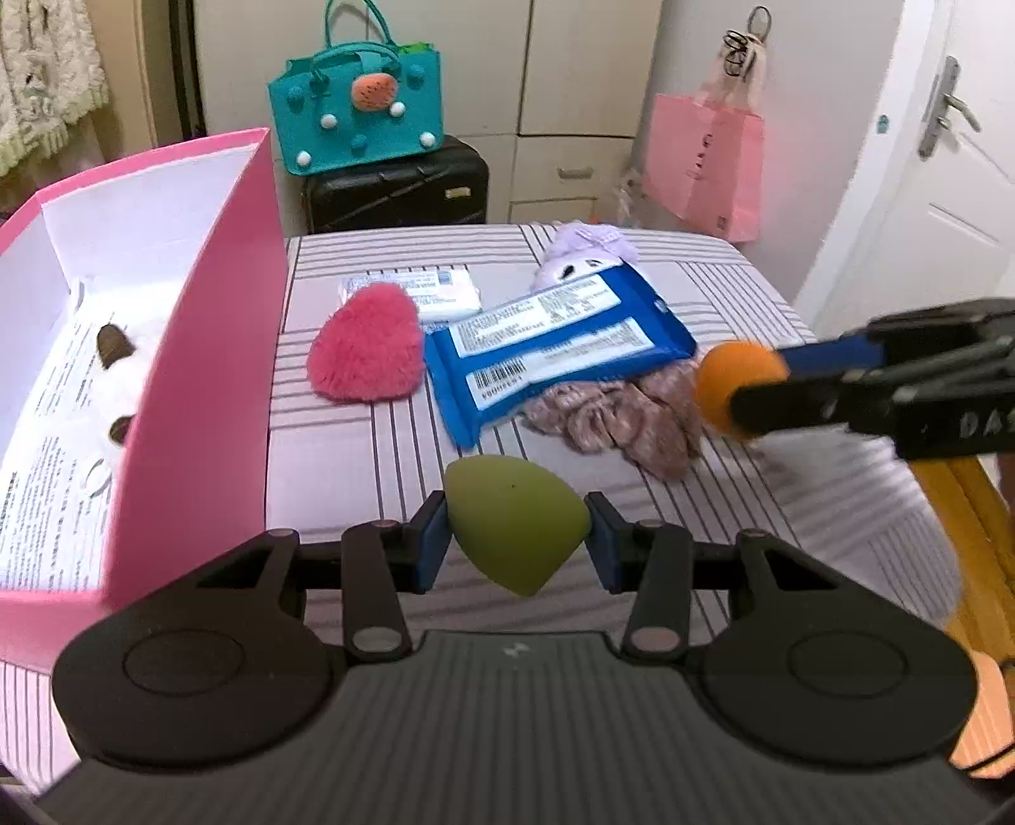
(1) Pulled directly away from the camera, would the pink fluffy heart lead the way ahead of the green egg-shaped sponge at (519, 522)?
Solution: Yes.
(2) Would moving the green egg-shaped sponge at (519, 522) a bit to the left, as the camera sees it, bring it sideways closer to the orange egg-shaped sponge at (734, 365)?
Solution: No.
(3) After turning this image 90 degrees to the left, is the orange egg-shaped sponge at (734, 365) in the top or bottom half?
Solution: Top.
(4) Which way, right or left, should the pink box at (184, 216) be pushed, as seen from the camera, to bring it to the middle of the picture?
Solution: Right.
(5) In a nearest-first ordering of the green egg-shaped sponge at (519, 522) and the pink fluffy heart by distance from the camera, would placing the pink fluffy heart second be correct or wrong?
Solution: Correct.
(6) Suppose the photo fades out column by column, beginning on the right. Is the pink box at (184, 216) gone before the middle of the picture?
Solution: No.
